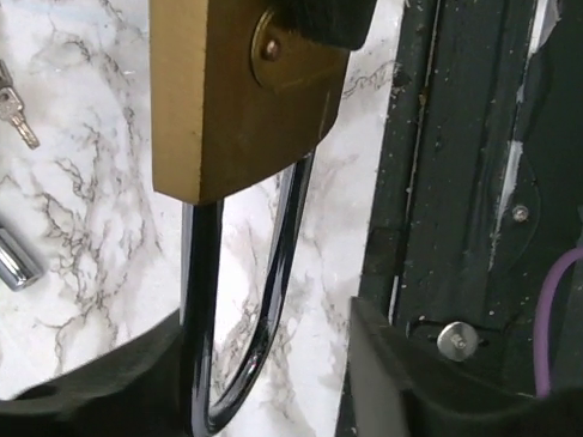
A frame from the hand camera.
Q: Would the hand remain short of the key at pixel (6, 103) following a 30 cm forward move along its axis?
A: No.
Q: Should the jaws be shifted right to match up with the key at pixel (6, 103)?
A: No.
Q: Estimate the distance from the camera to the brass padlock at pixel (246, 93). Use centimeters.
A: 6.5
